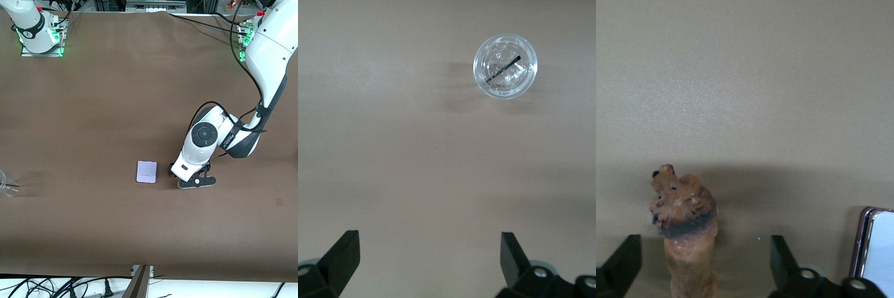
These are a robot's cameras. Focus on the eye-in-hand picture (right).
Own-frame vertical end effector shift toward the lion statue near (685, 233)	up
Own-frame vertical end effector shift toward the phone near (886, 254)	down
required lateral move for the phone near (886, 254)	right
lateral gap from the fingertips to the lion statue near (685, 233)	0.3 inches to the left
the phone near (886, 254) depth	7.2 inches
